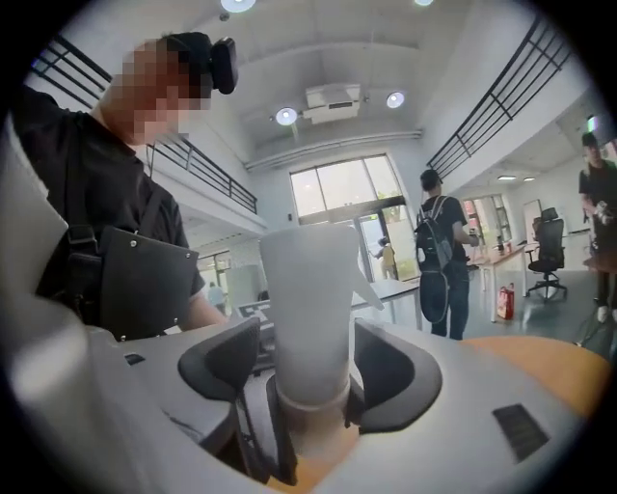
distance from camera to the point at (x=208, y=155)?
Around 335.6 centimetres

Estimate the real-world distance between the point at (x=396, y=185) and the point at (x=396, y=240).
Around 249.5 centimetres

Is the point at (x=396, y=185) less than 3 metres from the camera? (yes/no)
No

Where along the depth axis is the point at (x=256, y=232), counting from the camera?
Around 496.4 centimetres

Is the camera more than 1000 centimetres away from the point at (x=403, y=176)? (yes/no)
No

